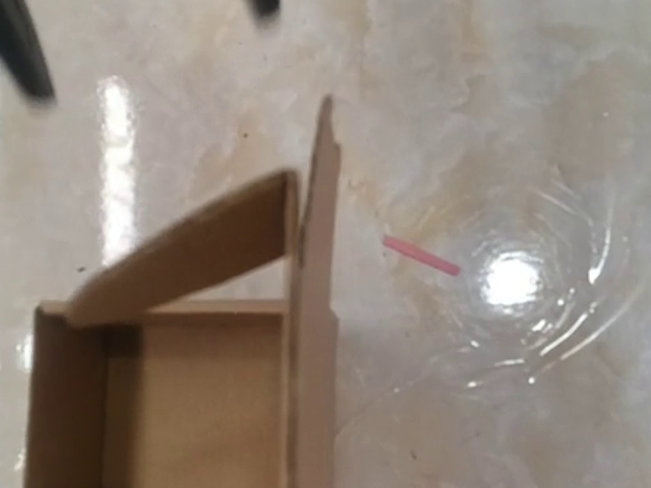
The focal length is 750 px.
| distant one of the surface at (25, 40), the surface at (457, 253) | the surface at (457, 253) |
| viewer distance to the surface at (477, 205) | 324 millimeters |
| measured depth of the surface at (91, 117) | 351 millimeters |
